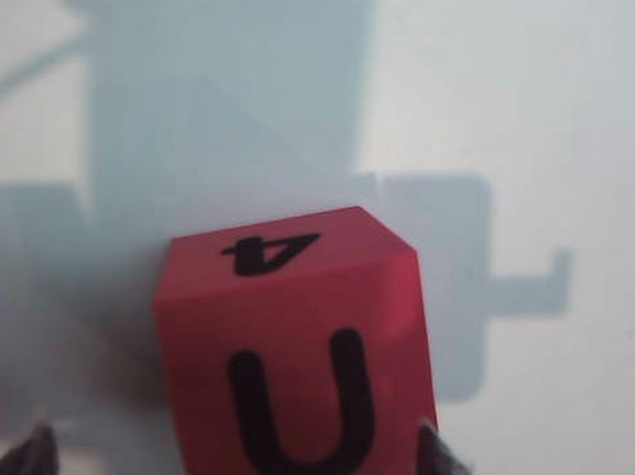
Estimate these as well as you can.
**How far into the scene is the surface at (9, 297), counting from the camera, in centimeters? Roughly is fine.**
Maybe 16 cm.

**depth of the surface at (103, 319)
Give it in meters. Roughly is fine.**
It's about 0.16 m away.

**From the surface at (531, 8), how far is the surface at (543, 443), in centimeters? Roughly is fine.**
Best guess: 12 cm.

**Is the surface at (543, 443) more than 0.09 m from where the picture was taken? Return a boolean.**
true

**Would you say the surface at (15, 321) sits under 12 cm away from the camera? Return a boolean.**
false

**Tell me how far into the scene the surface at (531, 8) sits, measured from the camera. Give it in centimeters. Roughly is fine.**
Maybe 16 cm.

